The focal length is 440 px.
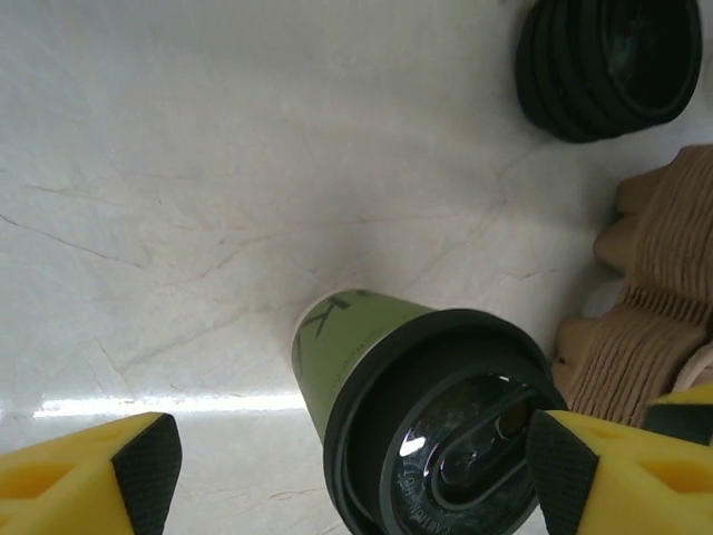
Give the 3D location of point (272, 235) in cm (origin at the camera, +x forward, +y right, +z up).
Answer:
(22.3, -3.9, 1.7)

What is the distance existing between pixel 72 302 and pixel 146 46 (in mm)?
117

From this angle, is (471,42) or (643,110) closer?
(643,110)

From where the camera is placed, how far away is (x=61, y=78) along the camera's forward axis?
179 millimetres

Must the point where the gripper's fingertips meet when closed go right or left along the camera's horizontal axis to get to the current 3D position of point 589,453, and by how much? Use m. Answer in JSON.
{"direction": "right", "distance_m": 0.038}

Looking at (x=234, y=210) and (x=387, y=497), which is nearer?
(x=387, y=497)

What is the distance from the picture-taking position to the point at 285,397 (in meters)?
0.240

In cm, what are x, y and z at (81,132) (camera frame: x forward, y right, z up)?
(18.5, -11.4, 5.8)

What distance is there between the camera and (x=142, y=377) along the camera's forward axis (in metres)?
0.210

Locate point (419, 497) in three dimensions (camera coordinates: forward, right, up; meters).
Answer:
(0.131, 0.021, -0.069)

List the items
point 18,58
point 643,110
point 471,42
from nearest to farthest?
1. point 18,58
2. point 643,110
3. point 471,42

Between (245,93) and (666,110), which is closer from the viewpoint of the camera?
(245,93)

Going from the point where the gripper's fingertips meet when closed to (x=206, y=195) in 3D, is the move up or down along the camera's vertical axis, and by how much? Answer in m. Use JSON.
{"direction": "up", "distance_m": 0.070}

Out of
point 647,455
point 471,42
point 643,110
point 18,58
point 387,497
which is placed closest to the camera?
point 647,455

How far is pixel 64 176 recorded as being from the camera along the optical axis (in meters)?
0.185

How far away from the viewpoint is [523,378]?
133 mm

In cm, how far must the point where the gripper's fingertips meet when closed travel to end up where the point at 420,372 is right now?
4.2

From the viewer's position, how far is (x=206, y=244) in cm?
21.1

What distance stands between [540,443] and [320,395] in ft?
0.300

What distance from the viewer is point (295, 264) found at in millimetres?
230

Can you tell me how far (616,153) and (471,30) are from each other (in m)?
0.142

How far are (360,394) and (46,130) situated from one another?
16.7 cm

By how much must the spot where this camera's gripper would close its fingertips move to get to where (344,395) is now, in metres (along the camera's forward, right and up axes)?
(0.045, -0.002, -0.005)

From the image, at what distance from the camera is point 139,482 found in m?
0.077

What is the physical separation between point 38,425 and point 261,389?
0.101m

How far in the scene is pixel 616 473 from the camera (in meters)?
0.064
